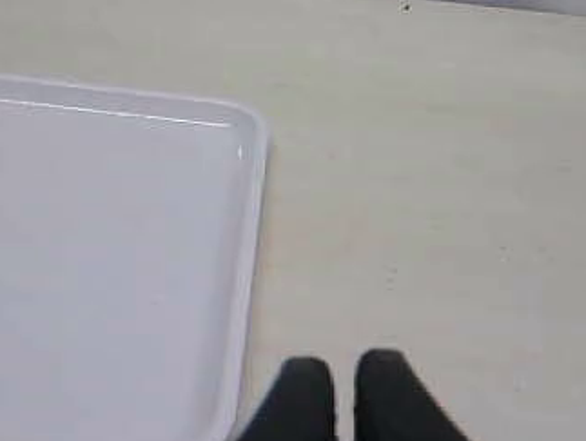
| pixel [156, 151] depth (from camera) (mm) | 475 |
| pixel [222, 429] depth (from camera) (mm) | 326 |
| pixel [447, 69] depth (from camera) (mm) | 594 |
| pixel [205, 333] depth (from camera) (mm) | 371 |
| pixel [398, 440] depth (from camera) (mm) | 90 |
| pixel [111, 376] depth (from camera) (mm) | 348 |
